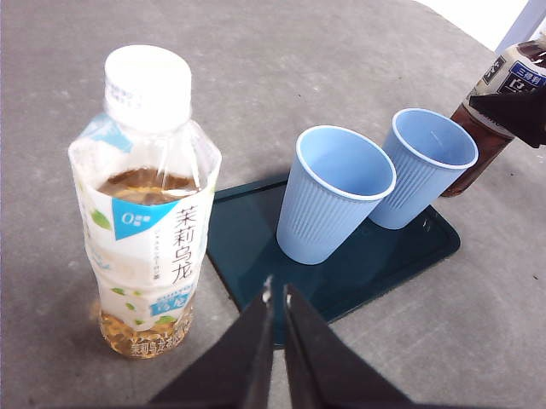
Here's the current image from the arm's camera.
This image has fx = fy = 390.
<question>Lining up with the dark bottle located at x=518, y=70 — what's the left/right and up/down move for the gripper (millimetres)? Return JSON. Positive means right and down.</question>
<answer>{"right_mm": 218, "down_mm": -62}</answer>
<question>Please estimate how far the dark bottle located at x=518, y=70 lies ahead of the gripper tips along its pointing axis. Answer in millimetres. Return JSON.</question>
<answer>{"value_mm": 273}</answer>
